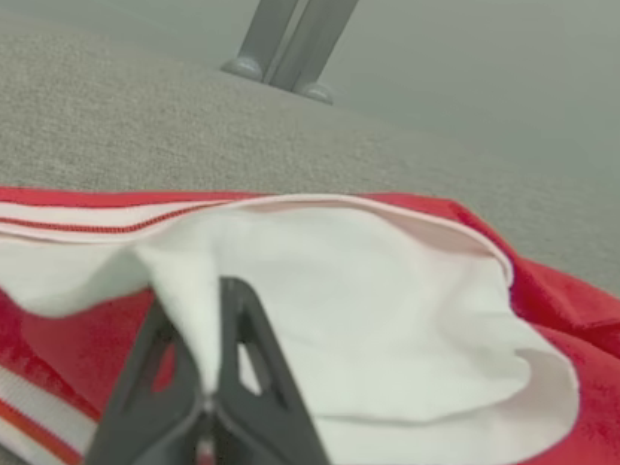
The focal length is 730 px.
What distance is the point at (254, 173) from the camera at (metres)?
about 0.273 m
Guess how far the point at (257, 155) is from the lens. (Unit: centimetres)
about 28.4 cm
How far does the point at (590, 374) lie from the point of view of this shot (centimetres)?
about 21.5 cm
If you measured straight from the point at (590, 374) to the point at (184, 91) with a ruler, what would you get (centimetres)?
about 18.7 cm
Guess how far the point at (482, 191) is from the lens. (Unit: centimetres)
about 34.8 cm
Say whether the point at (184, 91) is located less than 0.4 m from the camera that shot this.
yes
